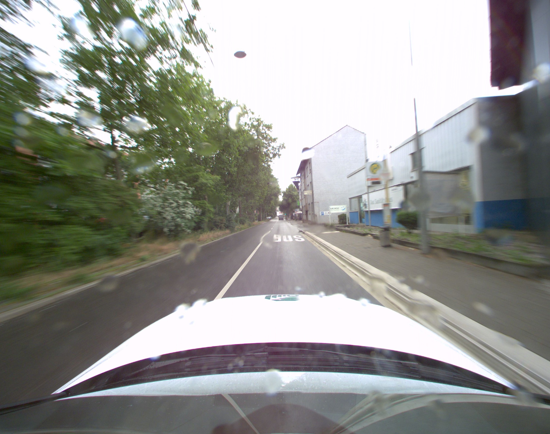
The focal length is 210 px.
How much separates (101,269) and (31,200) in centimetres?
227

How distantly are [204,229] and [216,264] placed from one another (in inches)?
300

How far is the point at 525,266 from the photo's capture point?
3.75 meters

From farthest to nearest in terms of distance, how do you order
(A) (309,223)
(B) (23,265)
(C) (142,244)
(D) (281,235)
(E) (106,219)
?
(A) (309,223), (D) (281,235), (C) (142,244), (E) (106,219), (B) (23,265)

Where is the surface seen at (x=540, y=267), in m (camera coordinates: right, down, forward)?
(4.84, 0.91, 3.70)

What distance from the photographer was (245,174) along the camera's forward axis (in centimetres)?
2769

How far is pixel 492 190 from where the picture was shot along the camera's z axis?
7.53 m

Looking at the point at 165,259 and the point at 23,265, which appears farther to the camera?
the point at 165,259

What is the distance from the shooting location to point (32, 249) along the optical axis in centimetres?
492

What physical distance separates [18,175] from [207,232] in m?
10.6

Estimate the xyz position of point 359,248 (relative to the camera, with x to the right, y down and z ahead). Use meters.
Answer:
(3.24, 1.18, 7.89)

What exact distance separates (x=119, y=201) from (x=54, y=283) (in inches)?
98.6

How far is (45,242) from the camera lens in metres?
5.02

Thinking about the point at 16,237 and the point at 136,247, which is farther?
the point at 136,247

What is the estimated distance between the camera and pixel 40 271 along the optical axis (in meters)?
4.84

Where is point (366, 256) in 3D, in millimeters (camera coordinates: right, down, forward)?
(2840, 1214, 6407)

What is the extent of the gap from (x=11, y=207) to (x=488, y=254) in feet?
32.9

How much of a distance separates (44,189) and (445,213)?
1153 centimetres

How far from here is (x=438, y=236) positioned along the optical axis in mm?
7372

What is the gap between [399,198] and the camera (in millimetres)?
12460

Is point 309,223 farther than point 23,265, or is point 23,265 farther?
point 309,223

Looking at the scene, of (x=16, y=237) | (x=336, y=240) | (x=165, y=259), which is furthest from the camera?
(x=336, y=240)

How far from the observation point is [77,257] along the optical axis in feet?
18.8
